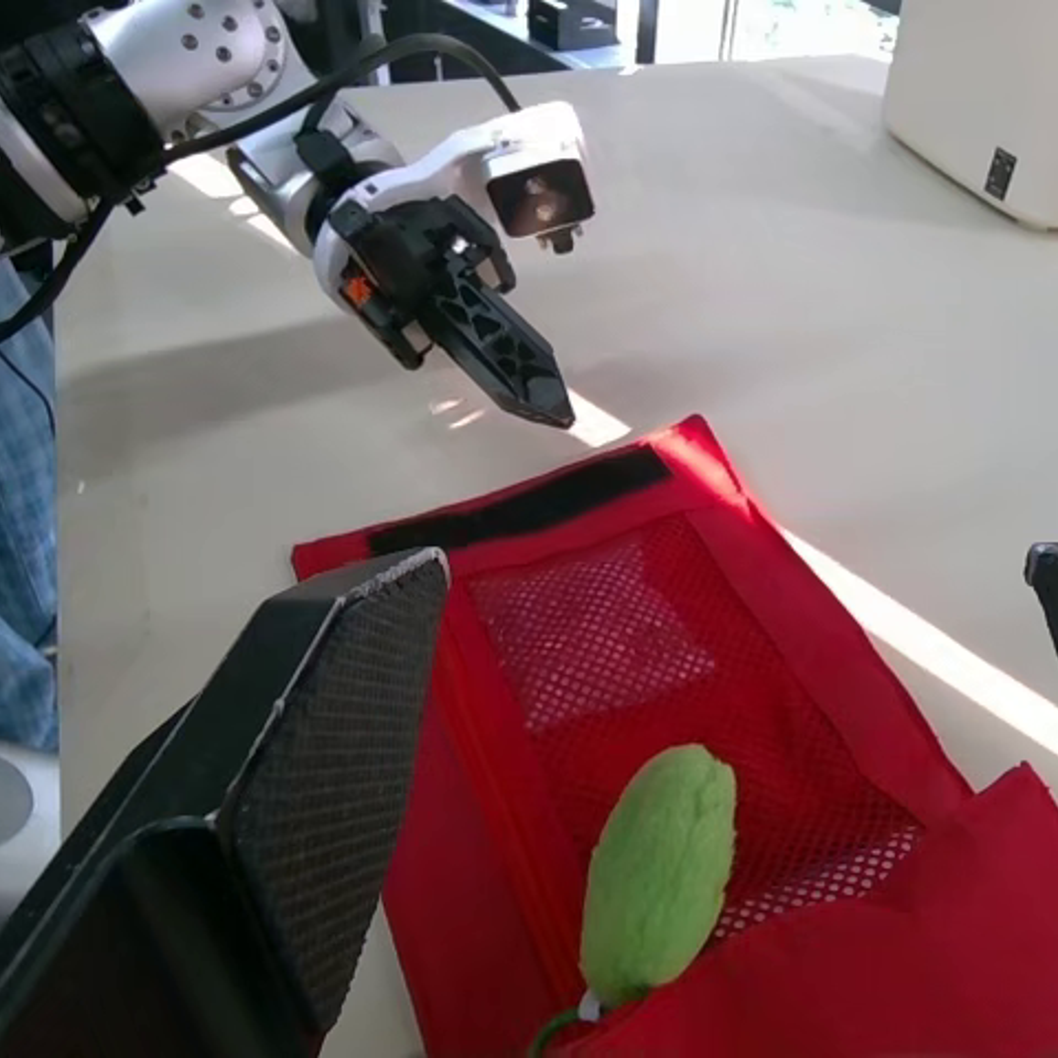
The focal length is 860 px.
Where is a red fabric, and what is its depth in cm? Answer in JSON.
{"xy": [655, 622], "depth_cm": 30.9}
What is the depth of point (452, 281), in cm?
33.2
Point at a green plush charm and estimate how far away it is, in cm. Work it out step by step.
Pixel: (660, 865)
Edges: (634, 998), (684, 745)
Apparent span = √((684 − 634)² + (998 − 745)²) = 258 px
True span ≈ 5.7 cm
Distance = focal length × true span / apparent span = 860 × 5.7 / 258 = 19.0 cm
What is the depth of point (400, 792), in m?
0.08
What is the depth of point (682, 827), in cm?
19.3
